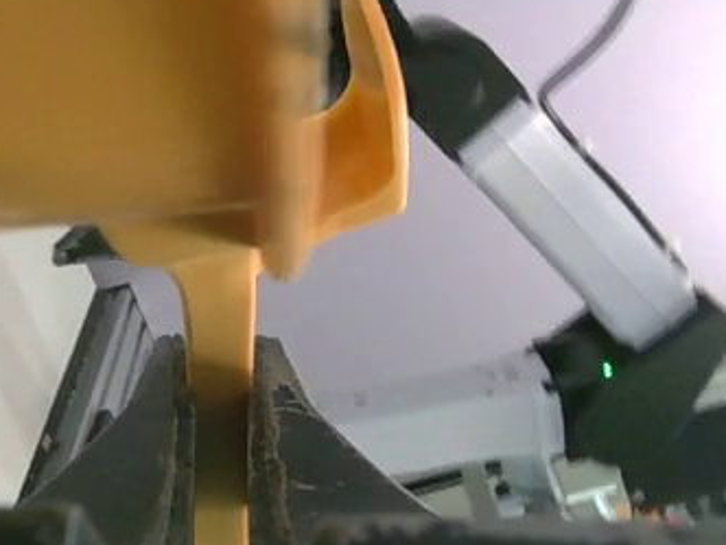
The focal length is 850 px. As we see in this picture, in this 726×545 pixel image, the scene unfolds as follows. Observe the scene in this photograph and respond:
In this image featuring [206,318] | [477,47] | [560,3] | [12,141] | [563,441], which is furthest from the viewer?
[560,3]

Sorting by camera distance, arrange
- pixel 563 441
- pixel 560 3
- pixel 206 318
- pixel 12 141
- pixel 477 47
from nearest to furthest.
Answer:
pixel 12 141 → pixel 206 318 → pixel 477 47 → pixel 563 441 → pixel 560 3

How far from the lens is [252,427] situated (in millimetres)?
118

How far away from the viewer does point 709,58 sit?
859 mm

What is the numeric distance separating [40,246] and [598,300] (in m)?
0.429

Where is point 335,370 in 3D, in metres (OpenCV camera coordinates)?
(-0.033, 0.112, 0.979)

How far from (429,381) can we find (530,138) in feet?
0.630

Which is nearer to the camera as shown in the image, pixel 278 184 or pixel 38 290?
pixel 278 184

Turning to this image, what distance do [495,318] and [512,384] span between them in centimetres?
38.9

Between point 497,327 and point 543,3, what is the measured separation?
0.353 metres

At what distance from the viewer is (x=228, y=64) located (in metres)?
0.080

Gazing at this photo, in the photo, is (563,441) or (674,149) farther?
(674,149)

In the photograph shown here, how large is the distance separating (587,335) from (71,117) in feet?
1.770

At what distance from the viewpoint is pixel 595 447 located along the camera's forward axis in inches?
23.00

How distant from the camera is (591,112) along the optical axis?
878 millimetres

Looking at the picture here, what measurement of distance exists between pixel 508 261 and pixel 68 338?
47.9 centimetres

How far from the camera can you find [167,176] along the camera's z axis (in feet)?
0.288

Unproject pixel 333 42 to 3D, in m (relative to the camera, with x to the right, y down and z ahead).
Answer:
(-0.018, -0.133, 0.494)

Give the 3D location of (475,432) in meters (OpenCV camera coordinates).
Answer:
(0.074, 0.107, 0.592)

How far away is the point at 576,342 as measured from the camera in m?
0.588

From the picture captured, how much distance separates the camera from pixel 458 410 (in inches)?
23.08

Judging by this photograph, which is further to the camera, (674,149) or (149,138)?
(674,149)

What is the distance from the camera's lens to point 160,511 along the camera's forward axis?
0.264 feet
